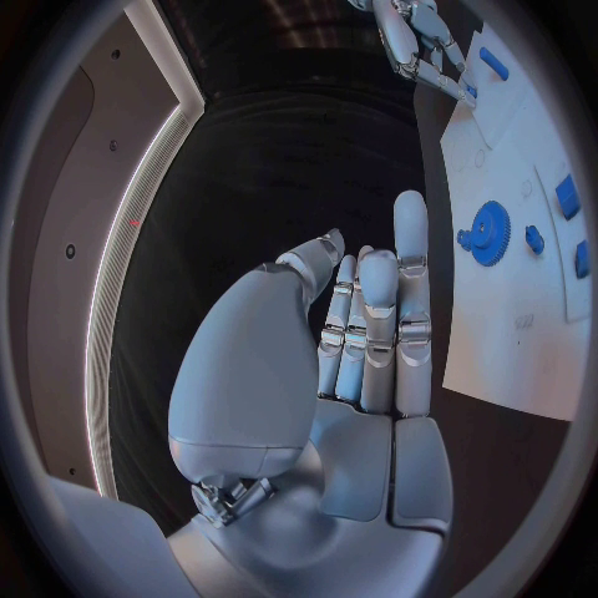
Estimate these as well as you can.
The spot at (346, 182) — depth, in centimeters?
Estimated at 62.7 cm.
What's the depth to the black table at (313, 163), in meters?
0.665 m or so.
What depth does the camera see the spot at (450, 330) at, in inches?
I'd estimate 7.4 in.
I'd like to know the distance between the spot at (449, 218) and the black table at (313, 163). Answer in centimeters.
I get 61.9 cm.
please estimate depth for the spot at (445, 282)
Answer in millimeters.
Roughly 213 mm from the viewpoint.
